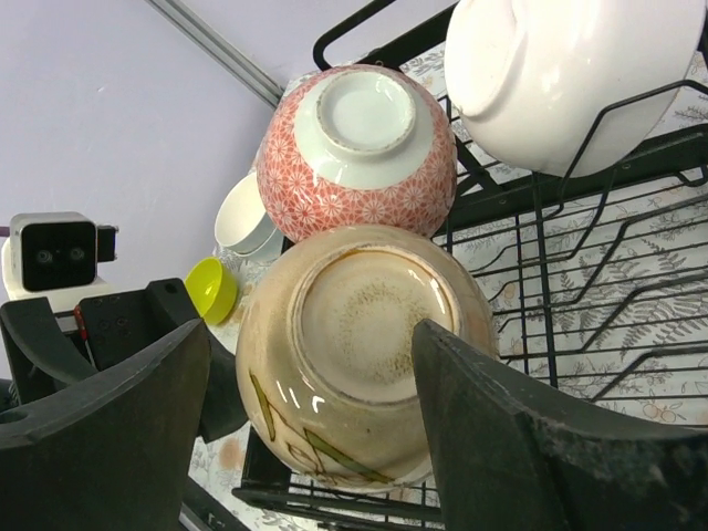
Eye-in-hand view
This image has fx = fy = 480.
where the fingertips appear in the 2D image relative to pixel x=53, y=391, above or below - Above.
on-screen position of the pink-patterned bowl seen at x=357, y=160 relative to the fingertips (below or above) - Above.
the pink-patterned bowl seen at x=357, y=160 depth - 225 mm.
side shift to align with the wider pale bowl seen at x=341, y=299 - 12 mm to the right.
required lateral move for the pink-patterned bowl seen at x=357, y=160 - Right.
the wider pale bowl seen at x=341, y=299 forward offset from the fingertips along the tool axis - 24 mm.
